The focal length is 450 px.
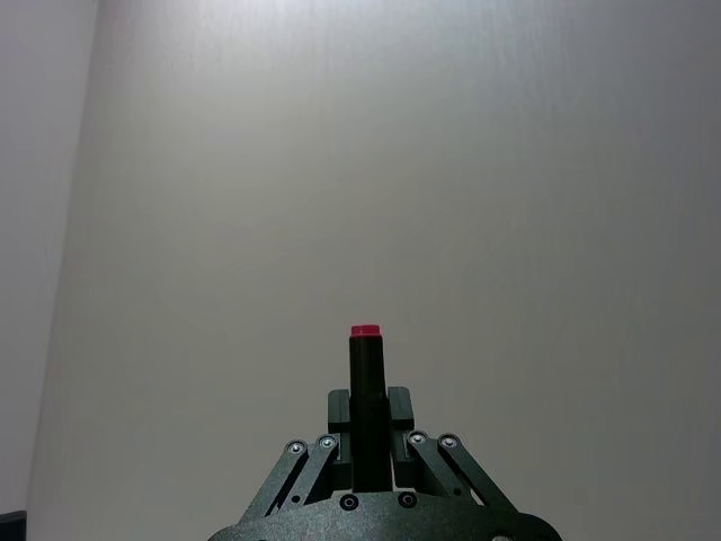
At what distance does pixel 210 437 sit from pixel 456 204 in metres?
0.376

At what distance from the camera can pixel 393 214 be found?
43.7cm

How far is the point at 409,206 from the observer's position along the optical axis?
43.0cm

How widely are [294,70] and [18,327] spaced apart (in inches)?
22.20

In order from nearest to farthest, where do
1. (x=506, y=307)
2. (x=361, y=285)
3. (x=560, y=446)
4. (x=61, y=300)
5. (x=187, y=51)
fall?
(x=560, y=446) < (x=506, y=307) < (x=361, y=285) < (x=187, y=51) < (x=61, y=300)

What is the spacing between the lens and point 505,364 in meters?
0.359

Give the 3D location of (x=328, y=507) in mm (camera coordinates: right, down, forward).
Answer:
(-7, 54, 100)

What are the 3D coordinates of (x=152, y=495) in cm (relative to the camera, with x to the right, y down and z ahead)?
(-25.1, 27.3, 53.6)

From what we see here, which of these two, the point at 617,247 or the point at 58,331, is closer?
the point at 617,247

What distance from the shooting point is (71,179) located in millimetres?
758

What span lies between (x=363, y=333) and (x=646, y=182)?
0.950 ft

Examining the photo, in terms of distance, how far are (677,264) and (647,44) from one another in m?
0.177

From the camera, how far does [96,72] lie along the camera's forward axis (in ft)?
2.697

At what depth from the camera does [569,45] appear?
377 mm

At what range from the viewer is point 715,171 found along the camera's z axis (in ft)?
1.009

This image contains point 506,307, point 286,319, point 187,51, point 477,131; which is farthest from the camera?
point 187,51

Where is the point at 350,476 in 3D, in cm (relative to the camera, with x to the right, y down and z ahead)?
(-0.2, 6.2, 13.4)

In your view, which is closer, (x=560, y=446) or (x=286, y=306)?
(x=560, y=446)

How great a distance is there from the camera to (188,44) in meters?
0.678

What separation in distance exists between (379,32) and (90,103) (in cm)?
60.9

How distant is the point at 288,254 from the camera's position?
1.630ft

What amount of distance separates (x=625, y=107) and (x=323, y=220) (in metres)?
0.291

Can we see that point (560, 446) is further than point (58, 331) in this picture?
No
